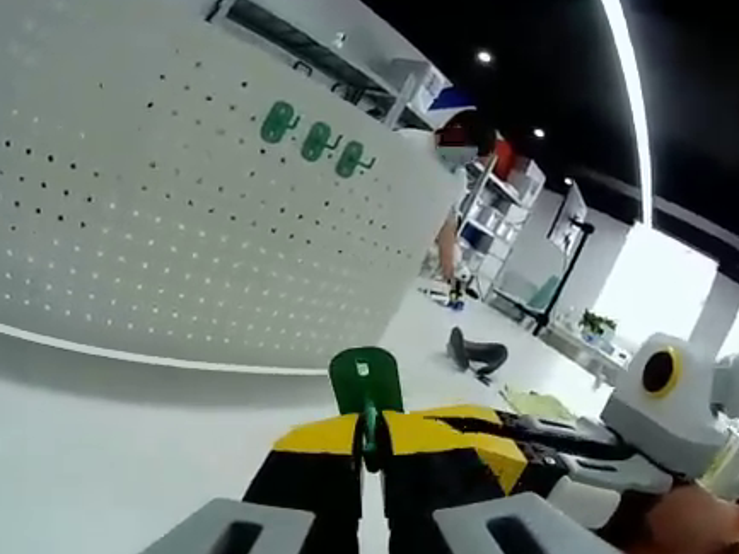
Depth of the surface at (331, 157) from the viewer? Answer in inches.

about 15.5 inches

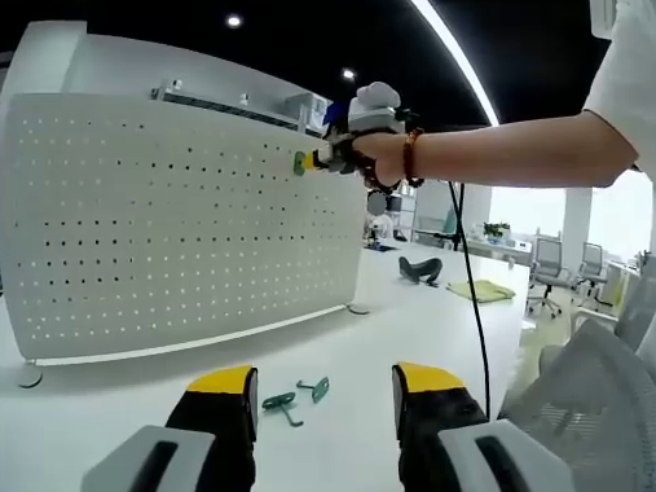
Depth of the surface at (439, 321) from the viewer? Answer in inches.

about 24.2 inches

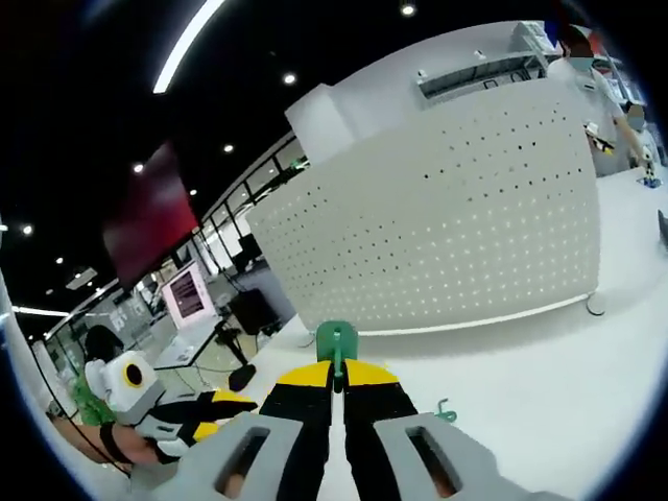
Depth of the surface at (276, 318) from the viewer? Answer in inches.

about 104.8 inches

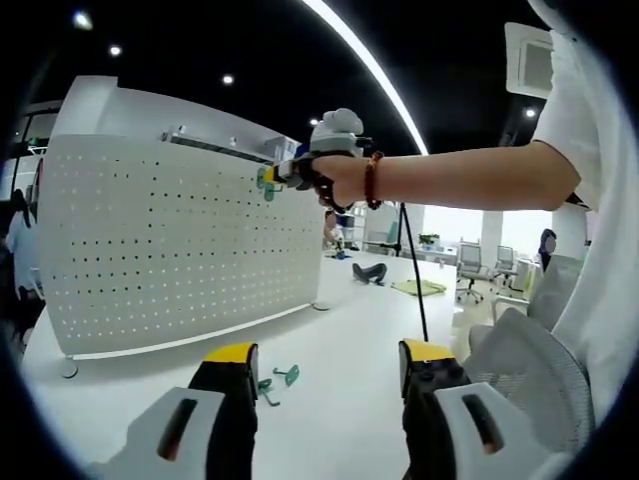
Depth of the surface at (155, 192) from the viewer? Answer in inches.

about 10.1 inches

